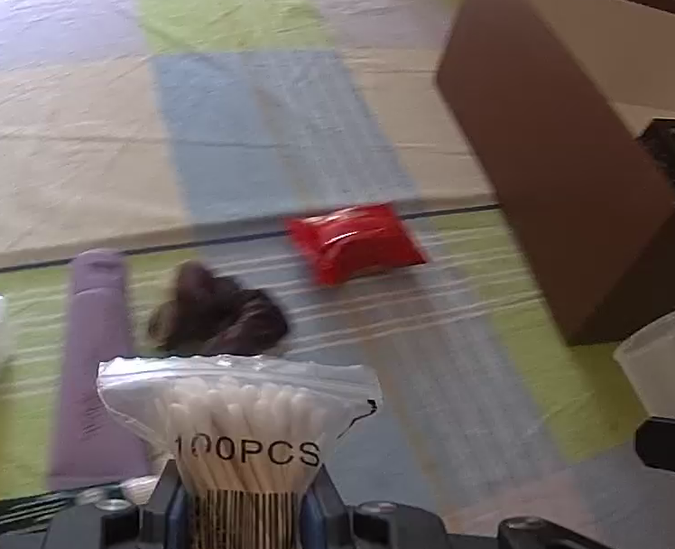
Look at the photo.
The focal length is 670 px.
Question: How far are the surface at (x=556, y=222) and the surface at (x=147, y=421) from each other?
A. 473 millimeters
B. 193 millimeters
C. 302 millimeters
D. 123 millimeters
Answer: C. 302 millimeters

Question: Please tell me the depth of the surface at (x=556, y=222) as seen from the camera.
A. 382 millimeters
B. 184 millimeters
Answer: A. 382 millimeters

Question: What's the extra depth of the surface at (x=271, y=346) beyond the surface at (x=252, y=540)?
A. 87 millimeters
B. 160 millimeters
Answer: B. 160 millimeters

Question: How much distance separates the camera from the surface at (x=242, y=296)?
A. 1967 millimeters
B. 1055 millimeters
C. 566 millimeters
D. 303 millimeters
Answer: D. 303 millimeters

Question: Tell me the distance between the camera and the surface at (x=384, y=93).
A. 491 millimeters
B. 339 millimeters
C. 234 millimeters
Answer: A. 491 millimeters

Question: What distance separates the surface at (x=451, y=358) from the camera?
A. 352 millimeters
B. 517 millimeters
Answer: A. 352 millimeters

